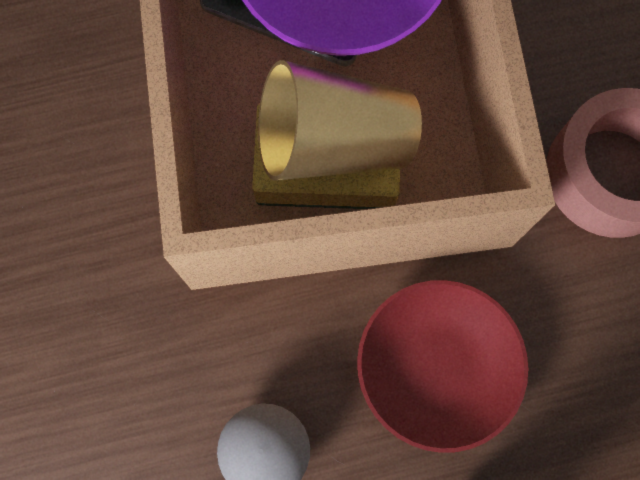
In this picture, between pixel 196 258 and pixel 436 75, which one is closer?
pixel 196 258

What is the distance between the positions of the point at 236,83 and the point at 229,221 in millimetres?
121

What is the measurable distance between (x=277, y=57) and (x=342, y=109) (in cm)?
16.9

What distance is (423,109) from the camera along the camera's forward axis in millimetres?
671

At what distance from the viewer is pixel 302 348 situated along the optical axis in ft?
2.051

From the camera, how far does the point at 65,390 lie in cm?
61.6

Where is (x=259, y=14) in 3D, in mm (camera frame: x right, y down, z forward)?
(-43, -161, 568)

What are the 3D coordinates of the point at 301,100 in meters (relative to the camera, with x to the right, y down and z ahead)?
(-0.012, -0.091, 0.520)

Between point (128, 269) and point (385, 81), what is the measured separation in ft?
0.868

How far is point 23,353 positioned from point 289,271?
217mm

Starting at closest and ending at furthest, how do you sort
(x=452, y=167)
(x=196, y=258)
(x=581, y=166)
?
1. (x=196, y=258)
2. (x=581, y=166)
3. (x=452, y=167)

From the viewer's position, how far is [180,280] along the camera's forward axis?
0.638 m

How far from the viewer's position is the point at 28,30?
0.689 m

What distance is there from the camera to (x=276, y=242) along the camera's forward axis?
524mm

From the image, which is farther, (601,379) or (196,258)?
(601,379)

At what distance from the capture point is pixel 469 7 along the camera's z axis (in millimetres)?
627

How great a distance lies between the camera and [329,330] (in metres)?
0.629

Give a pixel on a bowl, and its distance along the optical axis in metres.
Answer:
(442, 366), 0.618 metres

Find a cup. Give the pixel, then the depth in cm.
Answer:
(333, 124), 53.2 cm
